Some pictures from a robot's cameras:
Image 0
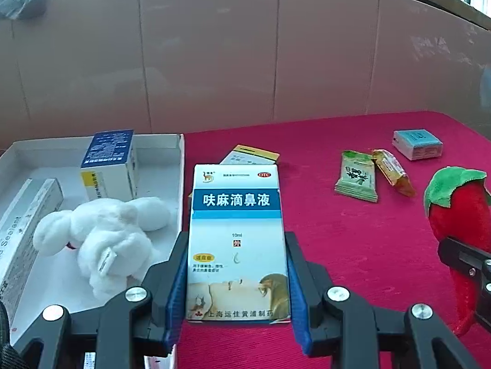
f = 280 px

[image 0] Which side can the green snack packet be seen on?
Right
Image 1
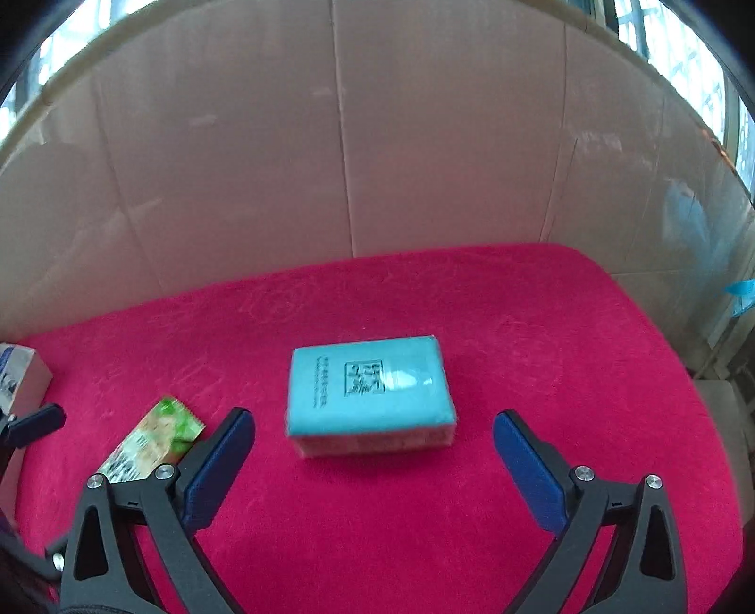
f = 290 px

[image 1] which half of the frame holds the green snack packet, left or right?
Left
